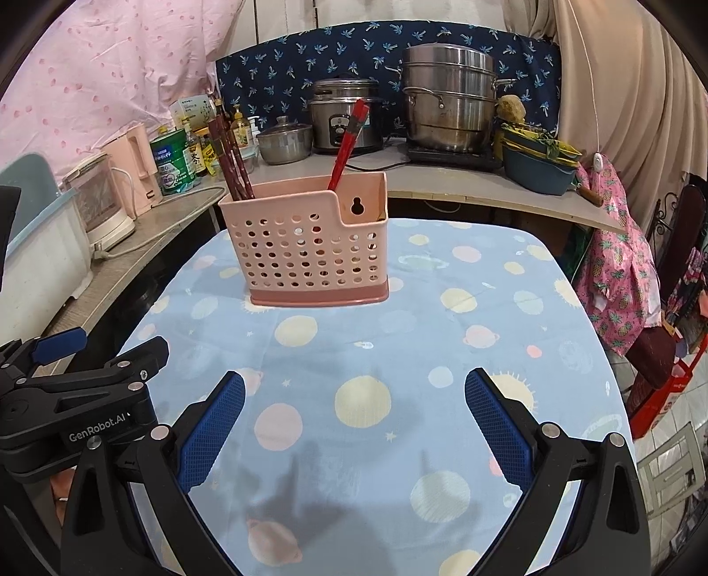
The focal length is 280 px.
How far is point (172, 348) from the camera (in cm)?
30.0
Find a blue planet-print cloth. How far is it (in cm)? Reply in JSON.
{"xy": [355, 462], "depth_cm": 19.9}
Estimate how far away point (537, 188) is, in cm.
55.8
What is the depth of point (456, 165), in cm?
67.7
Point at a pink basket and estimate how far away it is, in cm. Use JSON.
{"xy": [308, 244], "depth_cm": 28.8}
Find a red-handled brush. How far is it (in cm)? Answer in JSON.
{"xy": [359, 113], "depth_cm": 23.6}
